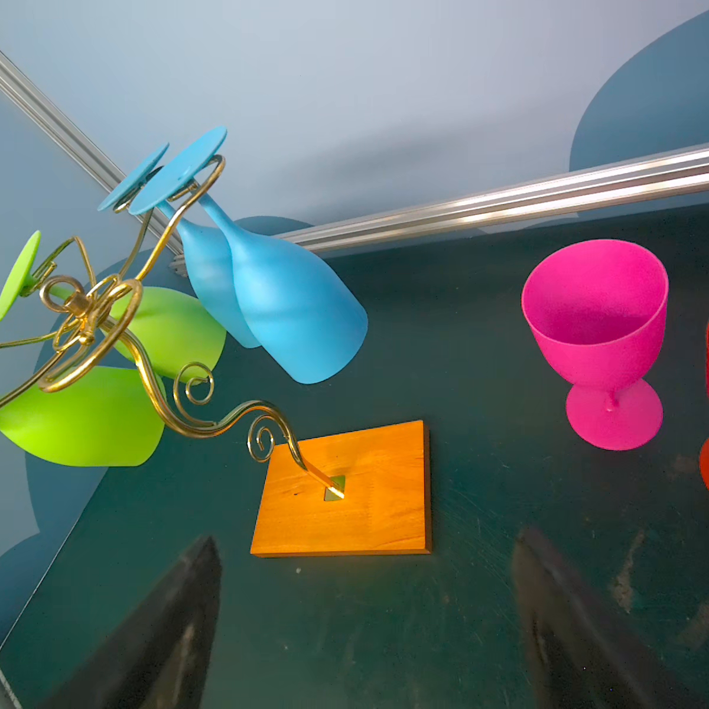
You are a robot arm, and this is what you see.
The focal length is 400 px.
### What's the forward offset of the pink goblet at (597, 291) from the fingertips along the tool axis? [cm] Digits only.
21.6

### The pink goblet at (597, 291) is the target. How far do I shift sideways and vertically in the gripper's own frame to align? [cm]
18.2 to the right, then 2.6 down

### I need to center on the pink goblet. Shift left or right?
right

